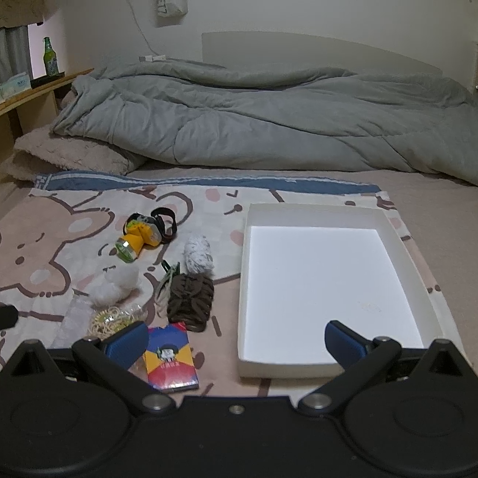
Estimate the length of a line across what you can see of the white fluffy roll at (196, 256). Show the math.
Actual size ~ 4.6 cm
Edge pixels: (183, 258), (211, 254)
Size in pixels = sqrt((211 - 183)**2 + (258 - 254)**2) = 28 px
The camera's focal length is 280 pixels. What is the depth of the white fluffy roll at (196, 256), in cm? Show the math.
Distance = focal length * actual size / size in pixels = 280 * 4.6 / 28 = 46.0 cm
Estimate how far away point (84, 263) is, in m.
0.475
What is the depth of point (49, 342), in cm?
34.0
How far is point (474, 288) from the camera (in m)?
0.400
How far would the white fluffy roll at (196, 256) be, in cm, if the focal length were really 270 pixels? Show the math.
Distance = focal length * actual size / size in pixels = 270 * 4.6 / 28 = 44.4 cm
